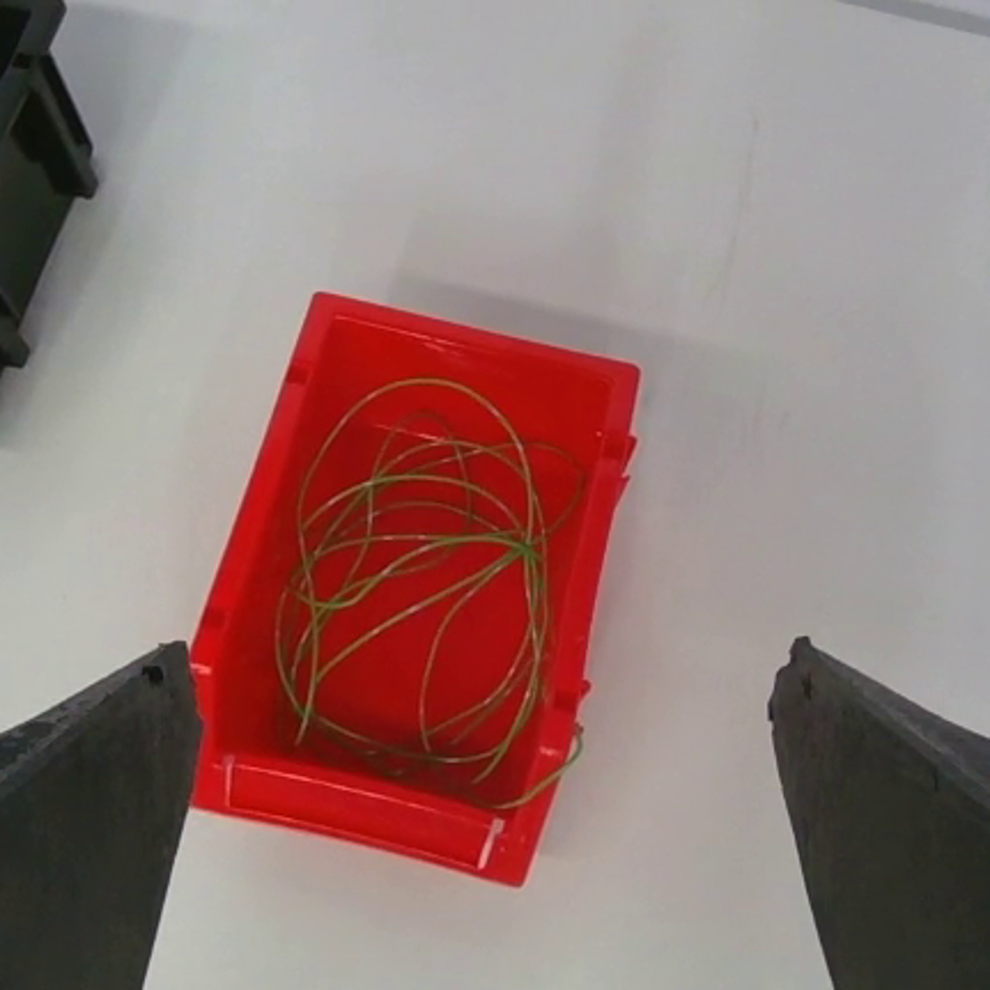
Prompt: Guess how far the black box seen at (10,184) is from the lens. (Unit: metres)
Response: The camera is separated from the black box seen at (10,184) by 0.38 m.

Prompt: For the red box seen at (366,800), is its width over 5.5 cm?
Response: yes

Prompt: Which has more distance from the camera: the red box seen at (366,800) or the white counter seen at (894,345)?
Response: Between the red box seen at (366,800) and the white counter seen at (894,345), the one that lies farther from the camera is the white counter.

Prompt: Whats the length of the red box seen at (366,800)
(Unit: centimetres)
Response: The real-world length of the red box seen at (366,800) comes to approximately 18 cm.

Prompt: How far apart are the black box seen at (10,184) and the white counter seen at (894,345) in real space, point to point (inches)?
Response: The Euclidean distance from the black box seen at (10,184) to the white counter seen at (894,345) measures 15 in.

